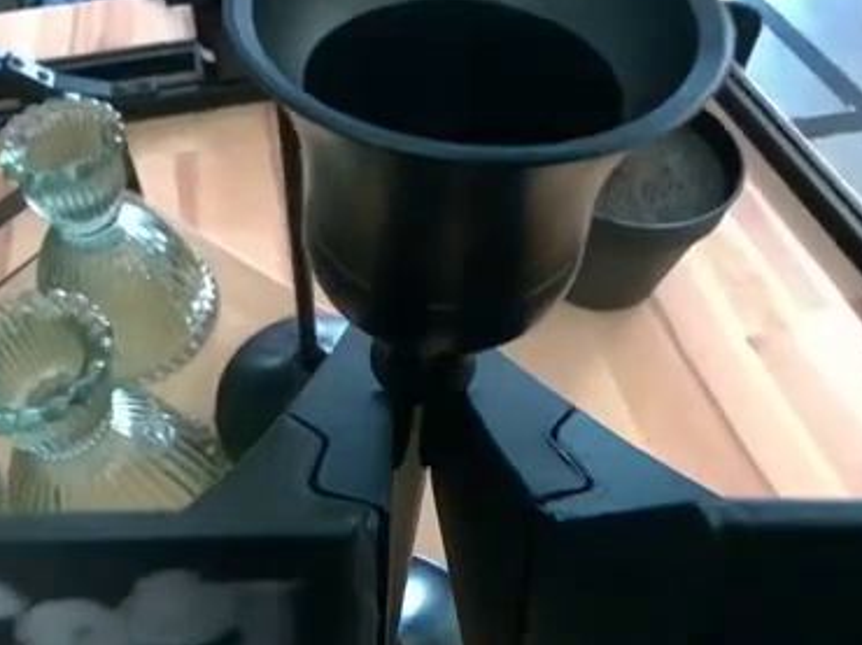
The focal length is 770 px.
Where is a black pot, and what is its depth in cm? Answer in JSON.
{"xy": [644, 234], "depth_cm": 38.6}
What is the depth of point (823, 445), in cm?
40.5
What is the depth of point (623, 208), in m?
0.407
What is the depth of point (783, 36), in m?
2.099
